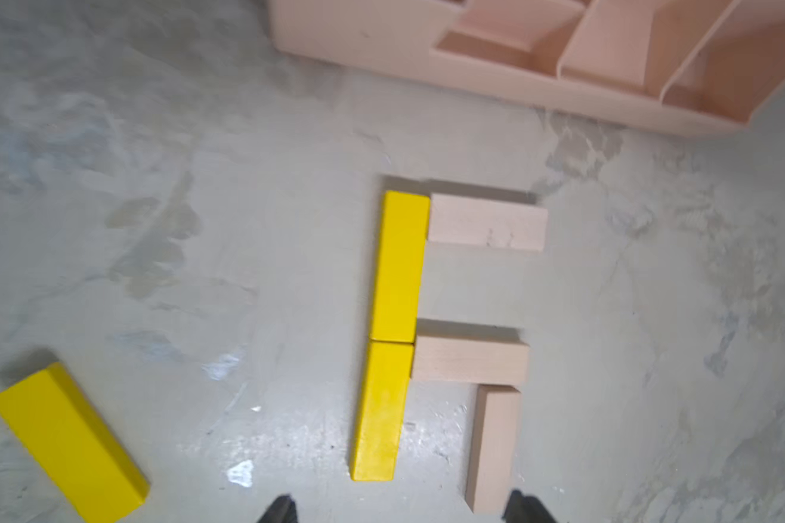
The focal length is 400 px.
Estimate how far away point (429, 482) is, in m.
0.29
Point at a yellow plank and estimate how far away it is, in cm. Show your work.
Location: (45, 408)
Opposite edges: (24, 380), (124, 515)
Size in the image = √((124 − 24)² + (515 − 380)²) = 168 px
Physical size ≈ 8.7 cm
Distance from the camera = focal length × physical size ÷ size in the image = 400 × 8.7 ÷ 168 = 20.7 cm
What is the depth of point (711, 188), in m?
0.33
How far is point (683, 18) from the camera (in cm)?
23.9
